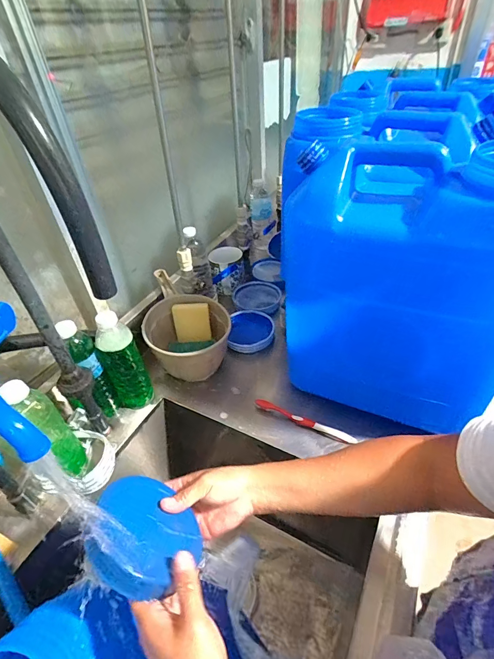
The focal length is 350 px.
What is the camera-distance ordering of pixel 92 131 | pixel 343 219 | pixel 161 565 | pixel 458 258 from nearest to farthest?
pixel 161 565 → pixel 458 258 → pixel 343 219 → pixel 92 131

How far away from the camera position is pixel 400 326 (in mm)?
457

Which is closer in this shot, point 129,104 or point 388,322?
point 388,322

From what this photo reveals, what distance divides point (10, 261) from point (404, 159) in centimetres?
47.0

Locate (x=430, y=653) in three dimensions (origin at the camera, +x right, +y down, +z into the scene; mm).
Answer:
(120, 211, 227)

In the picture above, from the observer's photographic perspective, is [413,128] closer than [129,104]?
Yes

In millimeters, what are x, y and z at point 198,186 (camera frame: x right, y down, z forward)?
(-145, -422, 1029)

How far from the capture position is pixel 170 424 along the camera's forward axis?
843mm

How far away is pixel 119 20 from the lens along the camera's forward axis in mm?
768

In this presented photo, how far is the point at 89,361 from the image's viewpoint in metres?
0.58

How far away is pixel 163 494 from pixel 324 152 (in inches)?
18.28

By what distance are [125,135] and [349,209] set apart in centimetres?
79.2

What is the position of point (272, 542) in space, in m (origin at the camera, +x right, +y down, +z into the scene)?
(0.057, 0.488, 0.796)

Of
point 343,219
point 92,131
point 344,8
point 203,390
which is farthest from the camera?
point 344,8

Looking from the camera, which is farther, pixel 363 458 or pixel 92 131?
pixel 92 131

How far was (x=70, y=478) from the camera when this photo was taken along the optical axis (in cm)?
54.3

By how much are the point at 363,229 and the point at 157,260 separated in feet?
1.85

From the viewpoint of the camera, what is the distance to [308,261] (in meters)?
0.47

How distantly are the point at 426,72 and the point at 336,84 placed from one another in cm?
41.5

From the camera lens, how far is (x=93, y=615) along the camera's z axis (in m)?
0.35

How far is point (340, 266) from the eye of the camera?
44.8 cm

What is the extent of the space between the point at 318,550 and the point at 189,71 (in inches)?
53.44

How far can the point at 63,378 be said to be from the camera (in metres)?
0.52
